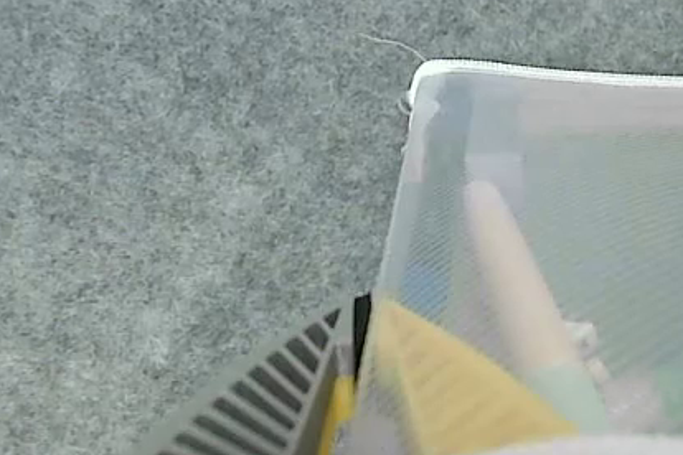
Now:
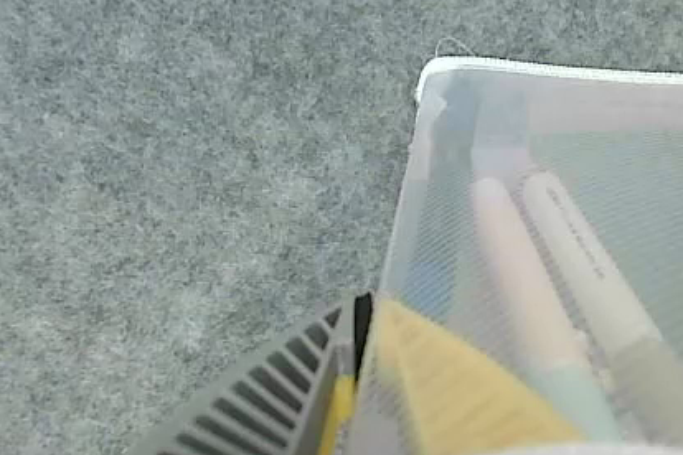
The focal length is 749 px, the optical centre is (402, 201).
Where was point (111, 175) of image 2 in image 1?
[60, 205]
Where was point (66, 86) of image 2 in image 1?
[5, 124]
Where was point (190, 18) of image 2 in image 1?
[116, 43]
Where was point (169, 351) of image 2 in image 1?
[137, 370]
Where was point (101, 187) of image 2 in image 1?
[52, 218]
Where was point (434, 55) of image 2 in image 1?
[361, 47]
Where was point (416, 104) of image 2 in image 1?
[349, 98]
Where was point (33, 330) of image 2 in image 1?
[5, 365]
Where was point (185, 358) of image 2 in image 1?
[154, 375]
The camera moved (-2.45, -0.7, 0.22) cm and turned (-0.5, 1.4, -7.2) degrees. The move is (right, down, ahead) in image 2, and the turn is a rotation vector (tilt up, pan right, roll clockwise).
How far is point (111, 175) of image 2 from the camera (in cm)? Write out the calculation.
Match in image 1: (60, 205)
Lens distortion: small
Corrected for the turn = (60, 205) rotated by (0.5, -1.4, 7.2) degrees = (40, 154)
Parallax in x = 40 - 111 = -71 px
Pixels from centre = 40 - 402 = -362 px
Depth = (focal length * move right - pixels from centre * move ahead) / parallax = (749 * (-2.45) - (-362) * 0.22) / (-71) = (-1835.05 - (-79.64)) / (-71) = -1755.41 / (-71) = 24.7 cm
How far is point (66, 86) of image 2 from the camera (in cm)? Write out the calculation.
Match in image 1: (5, 124)
Lens distortion: small
Corrected for the turn = (5, 124) rotated by (0.5, -1.4, 7.2) degrees = (-6, 65)
Parallax in x = -6 - 66 = -72 px
Pixels from centre = -6 - 402 = -408 px
Depth = (focal length * move right - pixels from centre * move ahead) / parallax = (749 * (-2.45) - (-408) * 0.22) / (-72) = (-1835.05 - (-89.76)) / (-72) = -1745.29 / (-72) = 24.2 cm
